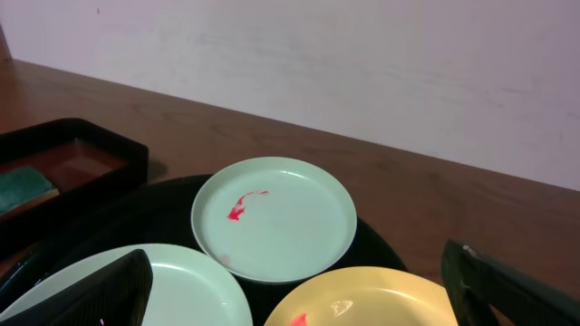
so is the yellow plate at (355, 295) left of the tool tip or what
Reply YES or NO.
NO.

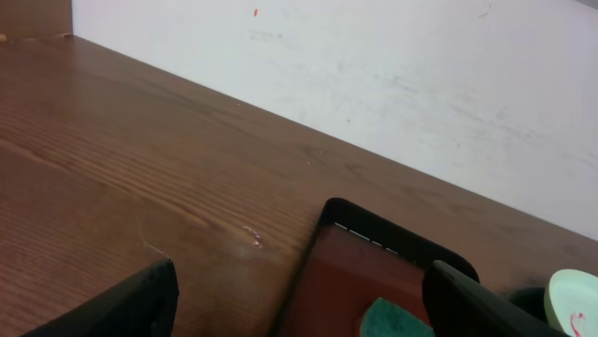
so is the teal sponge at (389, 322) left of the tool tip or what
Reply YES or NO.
NO.

